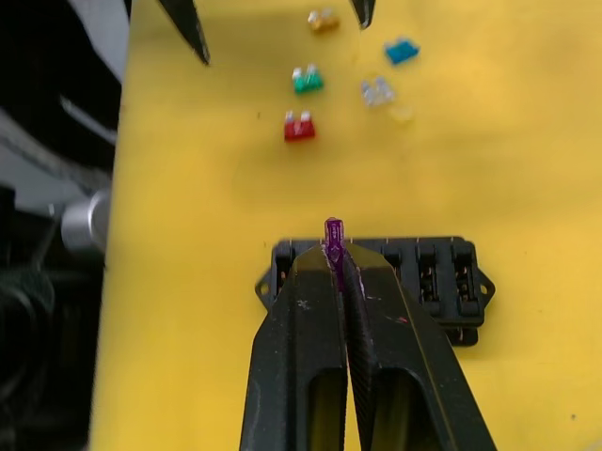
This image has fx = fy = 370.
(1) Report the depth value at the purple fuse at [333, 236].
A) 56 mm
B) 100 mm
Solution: B
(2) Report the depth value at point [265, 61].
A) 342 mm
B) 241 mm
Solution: B
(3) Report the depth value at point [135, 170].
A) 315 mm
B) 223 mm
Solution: B
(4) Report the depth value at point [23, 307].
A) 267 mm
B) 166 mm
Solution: A
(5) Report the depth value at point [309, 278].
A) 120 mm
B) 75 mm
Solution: B
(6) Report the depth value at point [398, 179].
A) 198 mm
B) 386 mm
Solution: A
